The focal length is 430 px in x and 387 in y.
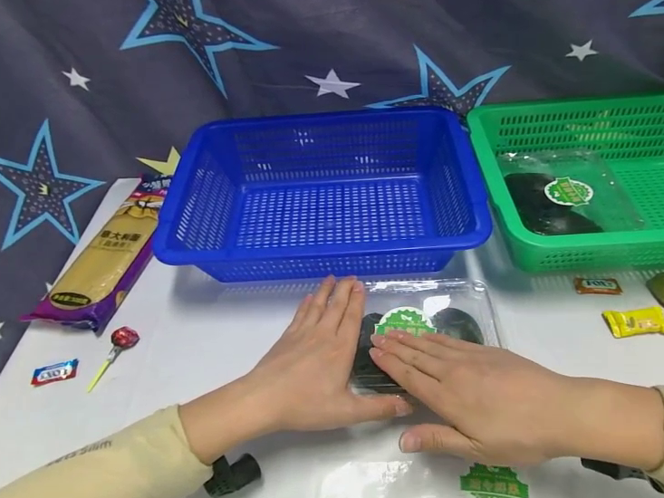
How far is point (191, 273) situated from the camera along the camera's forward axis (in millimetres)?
550

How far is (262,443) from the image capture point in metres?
0.401

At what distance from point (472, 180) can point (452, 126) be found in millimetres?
113

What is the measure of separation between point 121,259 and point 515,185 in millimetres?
501

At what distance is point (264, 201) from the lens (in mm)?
614

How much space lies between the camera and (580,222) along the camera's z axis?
464 mm

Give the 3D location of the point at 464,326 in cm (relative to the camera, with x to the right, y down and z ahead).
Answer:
(12.5, 8.1, 39.4)

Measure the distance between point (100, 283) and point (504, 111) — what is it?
0.561 metres

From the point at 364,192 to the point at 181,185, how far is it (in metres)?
0.244

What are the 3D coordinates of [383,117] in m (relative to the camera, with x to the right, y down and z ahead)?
(0.070, -0.196, 0.573)

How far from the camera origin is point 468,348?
1.118 ft

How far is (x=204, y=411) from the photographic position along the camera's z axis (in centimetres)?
30.1

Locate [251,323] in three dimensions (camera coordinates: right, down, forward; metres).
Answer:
(-0.092, 0.095, 0.492)

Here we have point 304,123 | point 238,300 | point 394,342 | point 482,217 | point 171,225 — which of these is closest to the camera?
point 394,342

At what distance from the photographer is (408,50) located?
1.610ft

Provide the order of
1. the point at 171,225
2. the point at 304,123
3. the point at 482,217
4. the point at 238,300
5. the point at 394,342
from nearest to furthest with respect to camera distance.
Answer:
the point at 394,342 → the point at 482,217 → the point at 171,225 → the point at 238,300 → the point at 304,123

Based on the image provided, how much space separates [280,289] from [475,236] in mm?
234

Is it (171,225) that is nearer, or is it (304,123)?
(171,225)

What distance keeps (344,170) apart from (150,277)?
31.2 cm

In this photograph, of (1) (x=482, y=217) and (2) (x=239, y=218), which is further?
(2) (x=239, y=218)

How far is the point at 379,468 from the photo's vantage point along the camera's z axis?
1.202 feet

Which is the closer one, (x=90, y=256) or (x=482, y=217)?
(x=482, y=217)

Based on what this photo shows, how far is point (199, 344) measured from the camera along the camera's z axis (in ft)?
1.569
